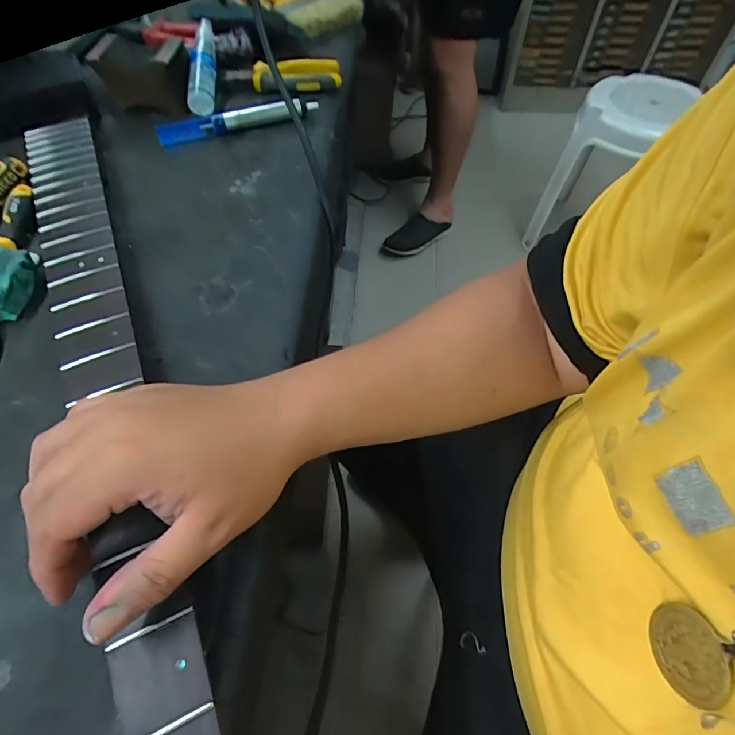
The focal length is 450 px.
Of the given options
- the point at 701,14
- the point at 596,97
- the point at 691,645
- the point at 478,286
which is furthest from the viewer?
the point at 701,14

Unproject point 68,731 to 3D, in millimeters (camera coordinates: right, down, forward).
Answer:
(-142, 173, 214)

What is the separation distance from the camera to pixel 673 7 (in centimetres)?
163.6

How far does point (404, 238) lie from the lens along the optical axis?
1445mm

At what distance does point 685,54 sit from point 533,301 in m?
2.067

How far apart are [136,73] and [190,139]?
8.2 centimetres

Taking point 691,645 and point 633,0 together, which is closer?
point 691,645

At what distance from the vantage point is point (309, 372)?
28.4 cm

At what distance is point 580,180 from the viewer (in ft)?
4.995

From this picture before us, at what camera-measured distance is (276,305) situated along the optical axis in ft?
1.213

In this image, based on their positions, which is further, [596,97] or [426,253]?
[426,253]

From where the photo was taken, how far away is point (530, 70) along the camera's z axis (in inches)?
73.04

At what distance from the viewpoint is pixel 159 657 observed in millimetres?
219

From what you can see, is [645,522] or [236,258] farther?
[236,258]

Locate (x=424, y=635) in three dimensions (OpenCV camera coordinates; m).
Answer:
(0.116, 0.546, 0.917)

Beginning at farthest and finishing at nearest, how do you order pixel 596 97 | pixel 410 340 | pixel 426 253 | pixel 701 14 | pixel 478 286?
pixel 701 14 > pixel 426 253 > pixel 596 97 > pixel 478 286 > pixel 410 340

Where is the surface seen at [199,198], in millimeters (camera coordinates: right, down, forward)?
(-166, -167, 446)

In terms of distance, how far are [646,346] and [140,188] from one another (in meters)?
0.466

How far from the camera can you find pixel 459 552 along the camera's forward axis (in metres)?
0.504

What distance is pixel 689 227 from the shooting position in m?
0.226

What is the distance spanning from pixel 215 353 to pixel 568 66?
214.1cm

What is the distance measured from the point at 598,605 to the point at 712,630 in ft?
0.225

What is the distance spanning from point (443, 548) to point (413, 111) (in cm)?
201.8
